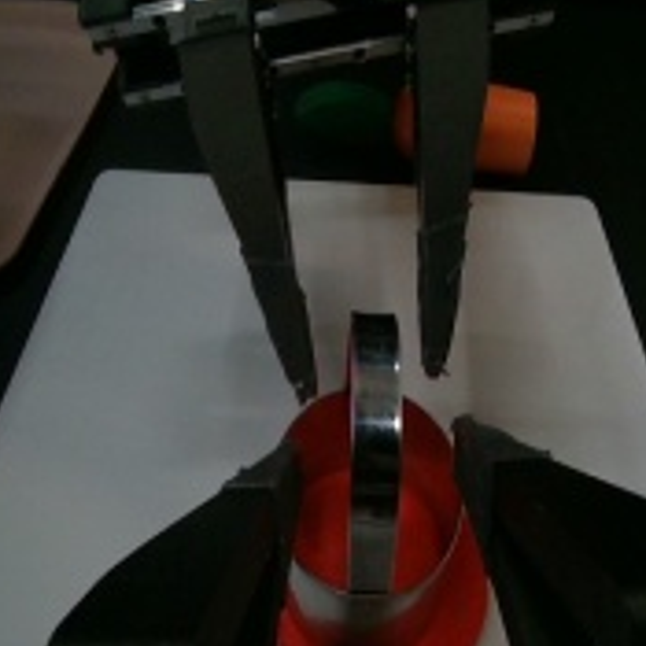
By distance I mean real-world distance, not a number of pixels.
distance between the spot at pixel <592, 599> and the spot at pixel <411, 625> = 8.6 centimeters
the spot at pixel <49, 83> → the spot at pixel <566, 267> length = 32.2 centimeters
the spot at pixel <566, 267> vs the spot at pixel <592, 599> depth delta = 20.0 centimeters
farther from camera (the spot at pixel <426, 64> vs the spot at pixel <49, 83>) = The spot at pixel <49, 83>
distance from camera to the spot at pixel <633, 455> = 21.5 centimeters
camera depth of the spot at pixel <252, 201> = 17.1 centimeters
